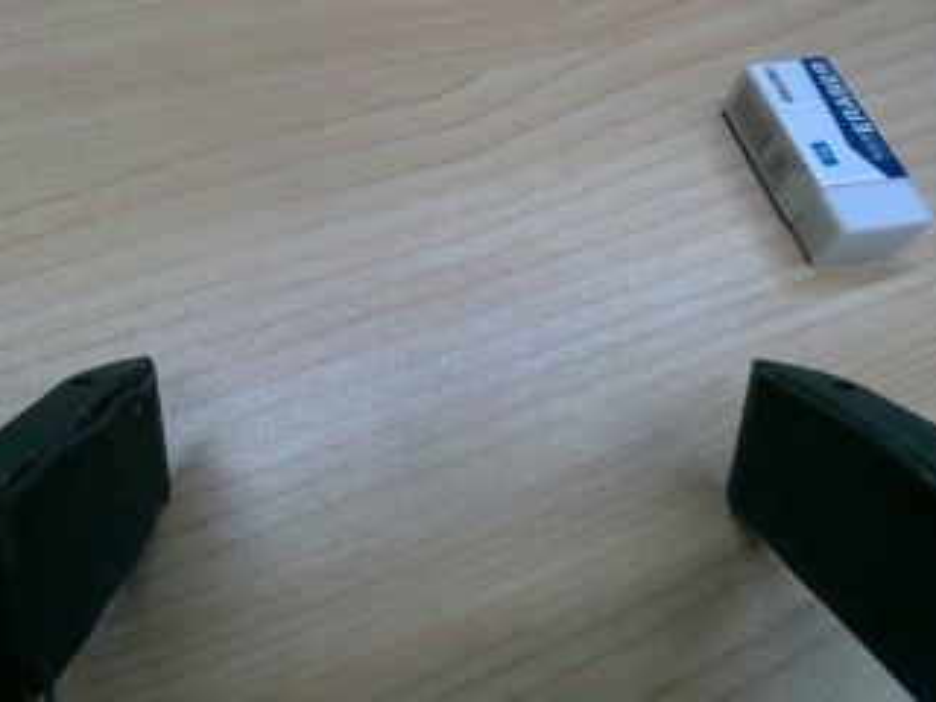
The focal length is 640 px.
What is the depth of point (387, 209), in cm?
12.4
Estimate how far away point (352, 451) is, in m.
0.101
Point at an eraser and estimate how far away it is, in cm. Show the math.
Pixel: (826, 138)
Endpoints: (762, 61), (882, 255)
Span in pixels = √((882 − 762)² + (255 − 61)²) = 228 px
True span ≈ 4.4 cm
Distance from the camera = focal length × true span ÷ span in pixels = 640 × 4.4 ÷ 228 = 12.4 cm
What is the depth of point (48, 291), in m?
0.115
